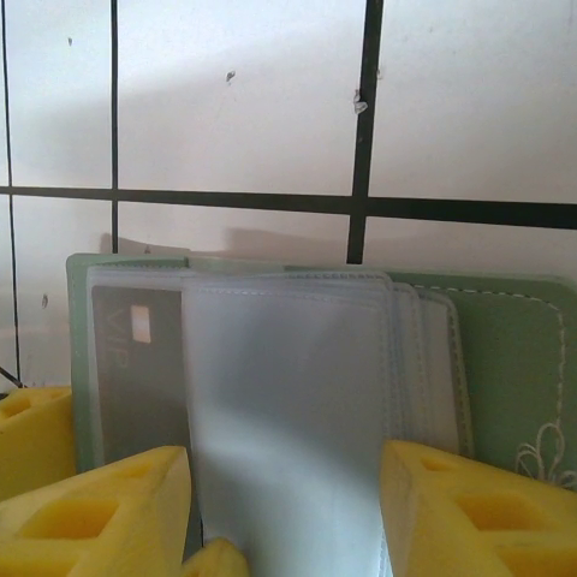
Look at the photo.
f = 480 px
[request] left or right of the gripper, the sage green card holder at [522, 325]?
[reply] right
